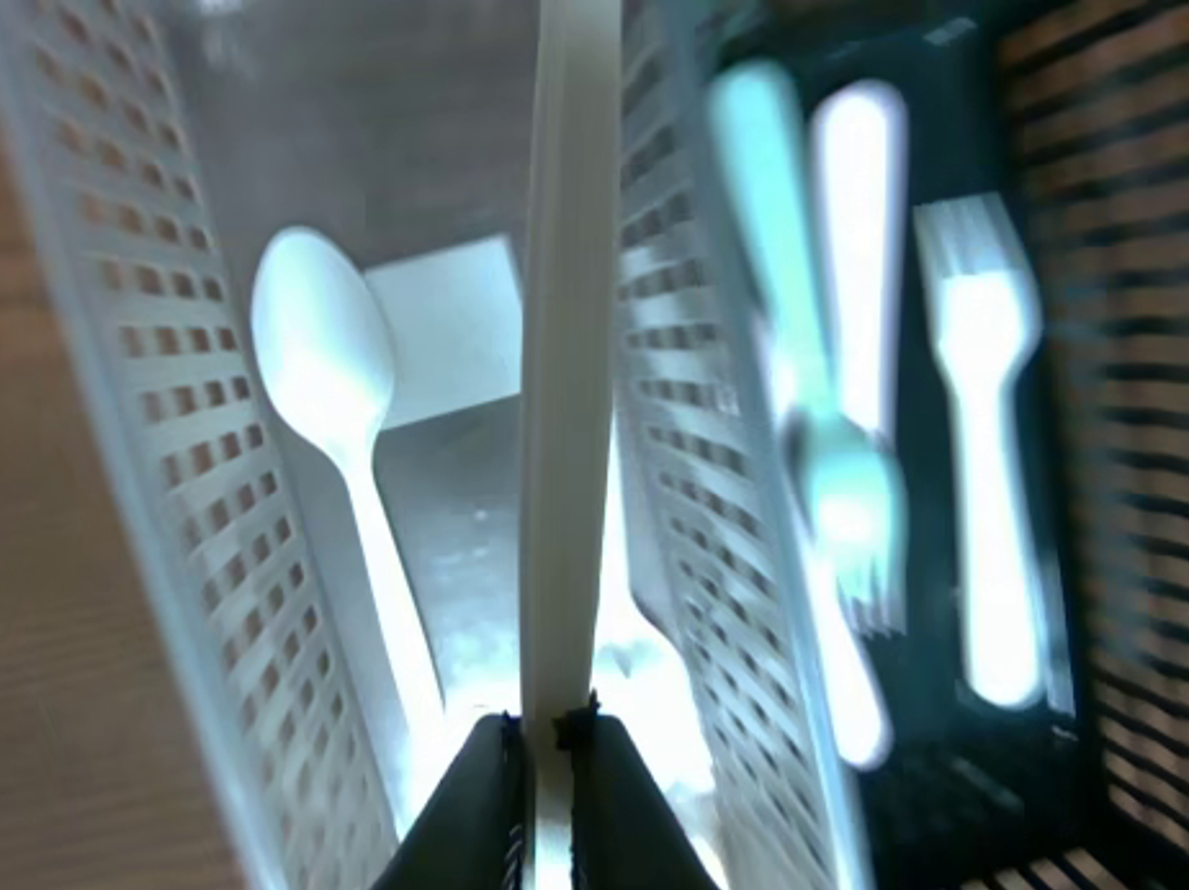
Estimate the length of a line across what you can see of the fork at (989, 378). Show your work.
Actual size ≈ 16.2 cm
Opposite edges: (969, 199), (1026, 703)
Size in the image = sqrt((1026 - 969)^2 + (703 - 199)^2) = 507 px
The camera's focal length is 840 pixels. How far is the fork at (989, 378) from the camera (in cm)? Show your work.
Distance from the camera = focal length * actual size / size in the image = 840 * 16.2 / 507 = 26.8 cm
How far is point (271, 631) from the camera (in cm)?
20.3
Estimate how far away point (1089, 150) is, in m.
0.213
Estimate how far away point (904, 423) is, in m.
0.254
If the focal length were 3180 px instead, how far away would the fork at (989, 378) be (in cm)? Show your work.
Distance from the camera = focal length * actual size / size in the image = 3180 * 16.2 / 507 = 101.6 cm
